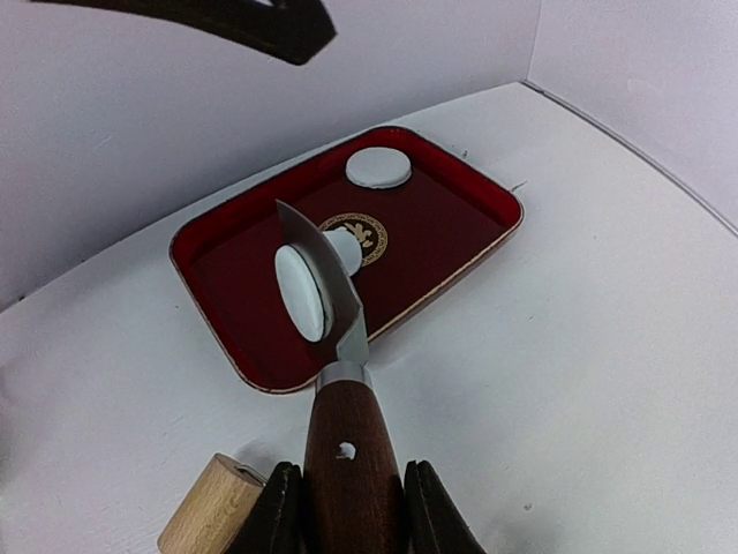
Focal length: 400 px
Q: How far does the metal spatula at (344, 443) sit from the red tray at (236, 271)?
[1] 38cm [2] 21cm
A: 2
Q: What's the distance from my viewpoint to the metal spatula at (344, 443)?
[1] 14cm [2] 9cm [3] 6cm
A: 2
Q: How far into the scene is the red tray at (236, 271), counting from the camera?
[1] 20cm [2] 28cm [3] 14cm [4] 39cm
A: 2
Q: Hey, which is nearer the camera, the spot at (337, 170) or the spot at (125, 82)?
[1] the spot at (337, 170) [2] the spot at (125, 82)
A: 2
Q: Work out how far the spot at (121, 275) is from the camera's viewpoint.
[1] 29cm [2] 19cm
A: 1
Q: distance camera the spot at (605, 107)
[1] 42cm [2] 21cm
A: 1
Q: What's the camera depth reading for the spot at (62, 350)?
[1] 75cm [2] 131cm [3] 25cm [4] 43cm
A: 3
